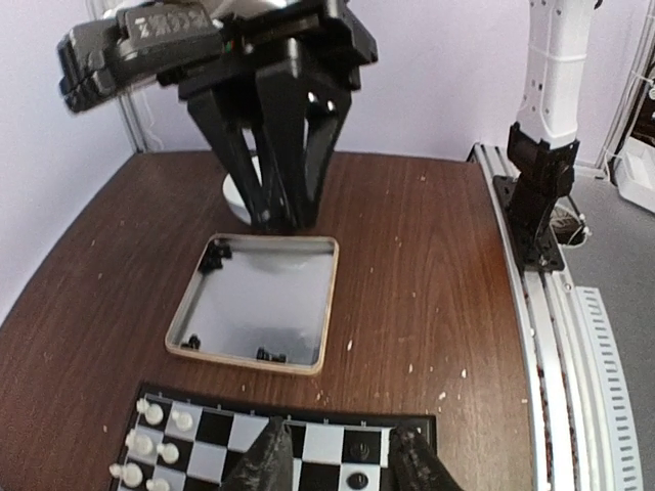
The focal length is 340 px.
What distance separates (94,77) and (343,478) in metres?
0.29

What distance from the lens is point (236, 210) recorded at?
407mm

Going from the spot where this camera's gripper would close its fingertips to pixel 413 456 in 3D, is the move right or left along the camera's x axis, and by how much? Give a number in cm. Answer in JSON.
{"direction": "right", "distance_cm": 1.7}

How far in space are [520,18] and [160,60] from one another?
23.48 inches

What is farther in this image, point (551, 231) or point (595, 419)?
point (551, 231)

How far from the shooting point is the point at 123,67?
70 millimetres

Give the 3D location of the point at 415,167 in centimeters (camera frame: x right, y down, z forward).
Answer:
(13.0, -14.6, 54.8)

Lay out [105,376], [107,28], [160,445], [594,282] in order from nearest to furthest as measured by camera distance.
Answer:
1. [107,28]
2. [160,445]
3. [105,376]
4. [594,282]

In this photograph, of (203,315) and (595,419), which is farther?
(203,315)

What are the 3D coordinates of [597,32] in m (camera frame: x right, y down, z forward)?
(0.443, -0.380, 0.385)

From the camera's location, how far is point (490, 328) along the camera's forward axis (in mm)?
339

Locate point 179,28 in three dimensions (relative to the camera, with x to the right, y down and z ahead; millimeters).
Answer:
(-48, -70, 83)

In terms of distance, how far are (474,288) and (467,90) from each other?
374 mm

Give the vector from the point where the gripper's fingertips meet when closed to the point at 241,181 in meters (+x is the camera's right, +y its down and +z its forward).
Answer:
(-0.048, -0.089, 0.068)

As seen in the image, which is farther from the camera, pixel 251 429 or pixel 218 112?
pixel 251 429

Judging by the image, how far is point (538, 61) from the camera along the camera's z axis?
0.27 metres

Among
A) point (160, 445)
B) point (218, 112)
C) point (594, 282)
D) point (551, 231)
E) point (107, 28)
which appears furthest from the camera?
point (551, 231)

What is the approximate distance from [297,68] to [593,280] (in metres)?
0.44

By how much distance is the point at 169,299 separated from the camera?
38.0 centimetres

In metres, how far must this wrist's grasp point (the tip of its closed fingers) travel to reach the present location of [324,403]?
0.22

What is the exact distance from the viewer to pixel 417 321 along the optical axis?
0.35 metres

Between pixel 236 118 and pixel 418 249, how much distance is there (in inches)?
12.20

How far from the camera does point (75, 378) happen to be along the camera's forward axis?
0.30 meters

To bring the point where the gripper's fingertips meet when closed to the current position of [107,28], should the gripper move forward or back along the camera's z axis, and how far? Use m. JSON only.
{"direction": "back", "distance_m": 0.027}

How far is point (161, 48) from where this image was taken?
0.08m

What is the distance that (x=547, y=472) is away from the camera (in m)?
0.23

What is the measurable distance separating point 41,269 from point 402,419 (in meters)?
0.57
